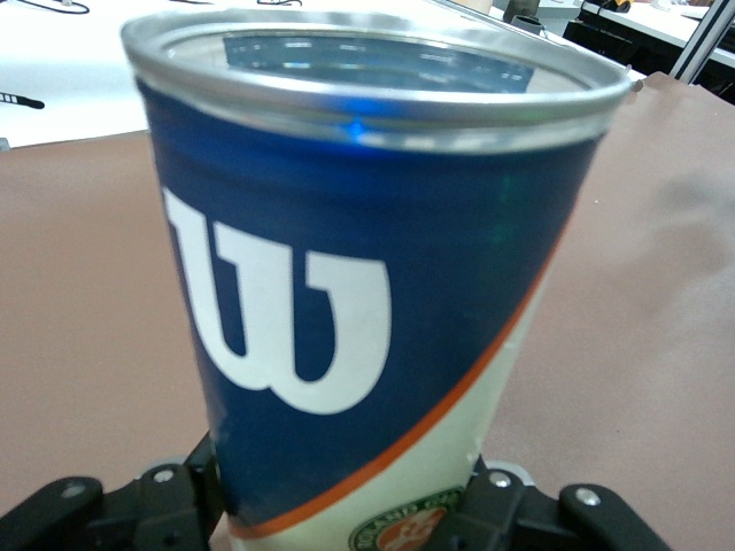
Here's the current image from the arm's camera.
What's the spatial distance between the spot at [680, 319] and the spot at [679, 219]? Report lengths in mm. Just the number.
189
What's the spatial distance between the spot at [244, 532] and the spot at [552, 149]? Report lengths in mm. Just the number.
117
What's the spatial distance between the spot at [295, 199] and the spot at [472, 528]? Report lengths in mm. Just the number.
72
